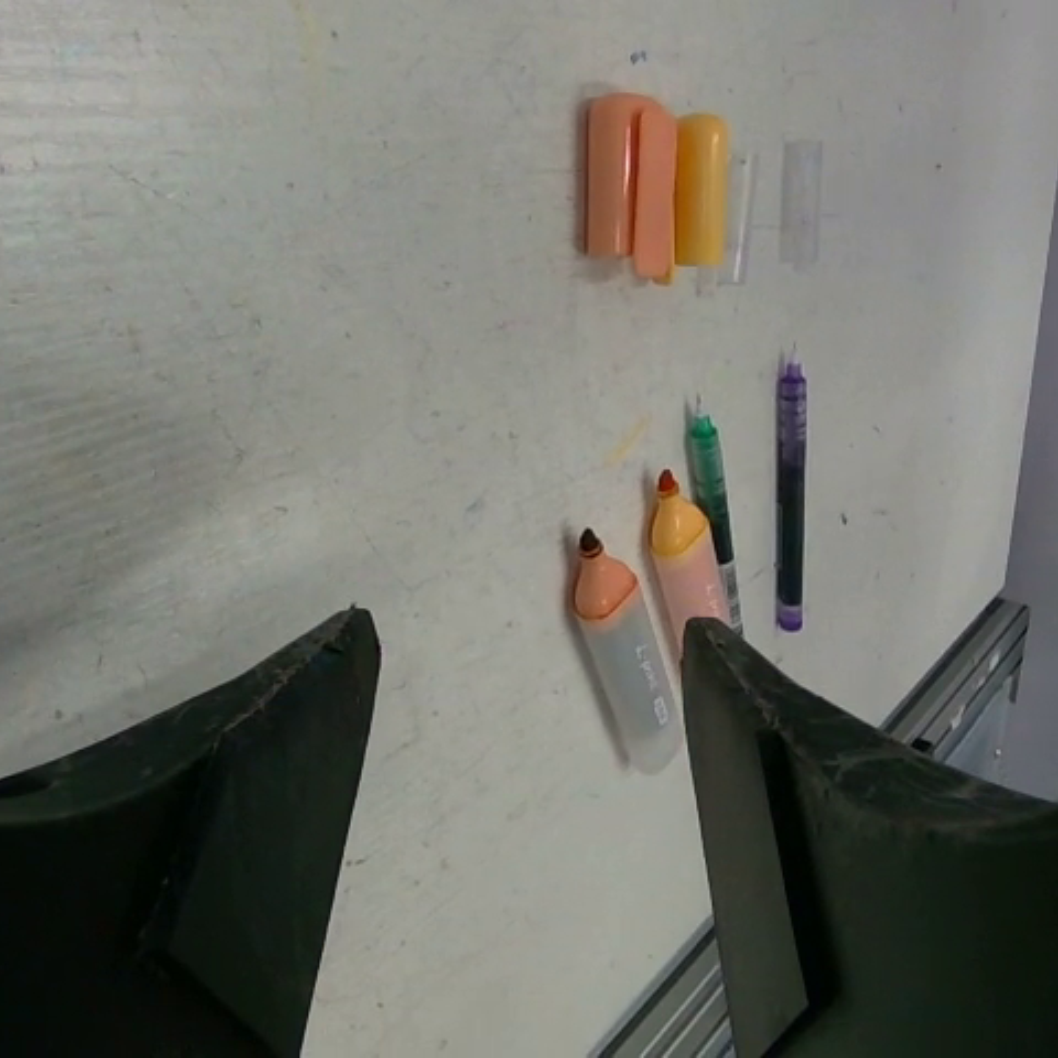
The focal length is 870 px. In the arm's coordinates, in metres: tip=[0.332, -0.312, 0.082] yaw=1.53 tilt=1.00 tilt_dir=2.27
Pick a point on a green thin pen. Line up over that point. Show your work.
Green thin pen: pixel (713, 503)
Where the gripper would land: (306, 558)
Offset right in the image ≈ 0.152 m
Offset up in the image ≈ -0.014 m (measured in the arm's xy plane; from this camera angle, the point appears above the landing spot)
Image right, in the arm's axes = (cos(yaw), sin(yaw)) = (cos(1.53), sin(1.53)) = (0.041, 0.999)
Image up, in the arm's axes = (-sin(yaw), cos(yaw)) = (-0.999, 0.041)
Move = offset right * image right + offset up * image up = 0.152 * (0.041, 0.999) + (-0.014) * (-0.999, 0.041) = (0.020, 0.151) m
Goal = tip + move = (0.332, -0.312) + (0.020, 0.151) = (0.352, -0.161) m
Distance to move = sqrt(0.020^2 + 0.151^2) = 0.152 m
Already lined up (within 0.02 m)? 0.152 >= 0.02, so no
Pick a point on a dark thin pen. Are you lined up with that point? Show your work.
Dark thin pen: pixel (790, 497)
Where the gripper would land: (306, 558)
Offset right in the image ≈ 0.212 m
Offset up in the image ≈ -0.022 m (measured in the arm's xy plane; from this camera angle, the point appears above the landing spot)
Image right, in the arm's axes = (cos(yaw), sin(yaw)) = (cos(1.53), sin(1.53)) = (0.041, 0.999)
Image up, in the arm's axes = (-sin(yaw), cos(yaw)) = (-0.999, 0.041)
Move = offset right * image right + offset up * image up = 0.212 * (0.041, 0.999) + (-0.022) * (-0.999, 0.041) = (0.031, 0.211) m
Goal = tip + move = (0.332, -0.312) + (0.031, 0.211) = (0.363, -0.101) m
Distance to move = sqrt(0.031^2 + 0.211^2) = 0.213 m
Lined up (within 0.02 m)? 0.213 >= 0.02, so no
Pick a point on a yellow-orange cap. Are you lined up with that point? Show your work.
Yellow-orange cap: pixel (702, 192)
Where the gripper would land: (306, 558)
Offset right in the image ≈ 0.115 m
Offset up in the image ≈ 0.083 m
Image right, in the arm's axes = (cos(yaw), sin(yaw)) = (cos(1.53), sin(1.53)) = (0.041, 0.999)
Image up, in the arm's axes = (-sin(yaw), cos(yaw)) = (-0.999, 0.041)
Move = offset right * image right + offset up * image up = 0.115 * (0.041, 0.999) + 0.083 * (-0.999, 0.041) = (-0.078, 0.118) m
Goal = tip + move = (0.332, -0.312) + (-0.078, 0.118) = (0.254, -0.194) m
Distance to move = sqrt((-0.078)^2 + 0.118^2) = 0.141 m
Lined up (within 0.02 m)? 0.141 >= 0.02, so no
